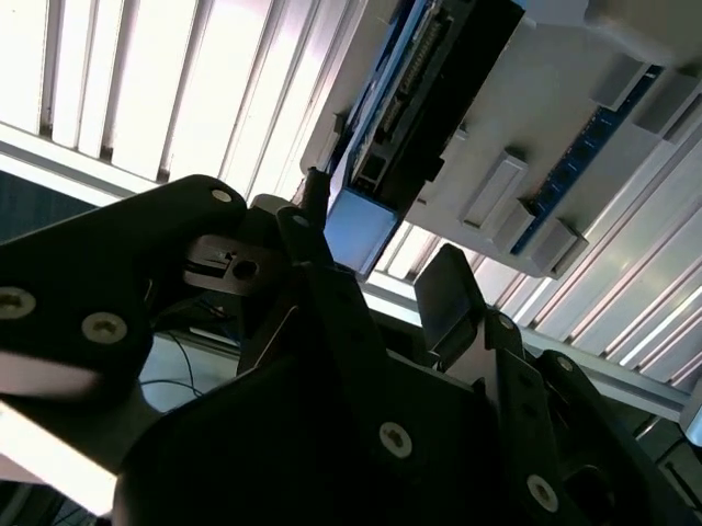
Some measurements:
The z-distance from the camera to the disk at x=357, y=227 is fifteen centimetres.
The z-distance from the camera to the surface at x=280, y=272 is ten centimetres.
The z-distance from the camera to the surface at x=108, y=193 is thirty-one centimetres.
The z-distance from the camera to the surface at x=119, y=126 is twenty-nine centimetres.
The z-distance from the camera to the surface at x=114, y=88 is twenty-seven centimetres.
The z-distance from the camera to the surface at x=479, y=156 is twenty-eight centimetres.
The 3D distance between the disk at x=357, y=227 and the surface at x=108, y=193 comes to twenty-five centimetres.
The surface at x=592, y=89 has a depth from the camera of twenty-six centimetres.
